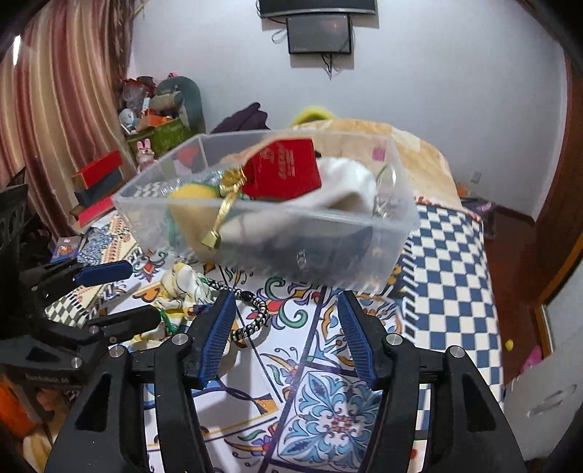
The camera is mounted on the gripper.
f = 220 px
Can you see whether the white cloth at <346, 182> or pixel <240, 55> is farther from the camera? It may not be in the frame, in which case answer "absent".
pixel <240, 55>

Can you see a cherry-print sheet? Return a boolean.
false

Point to a red velvet pouch. It may not be in the frame, in which case answer "absent".
<284, 171>

Locate a peach blanket with one point. It may not be in the frame, in which case answer "absent".
<412, 146>

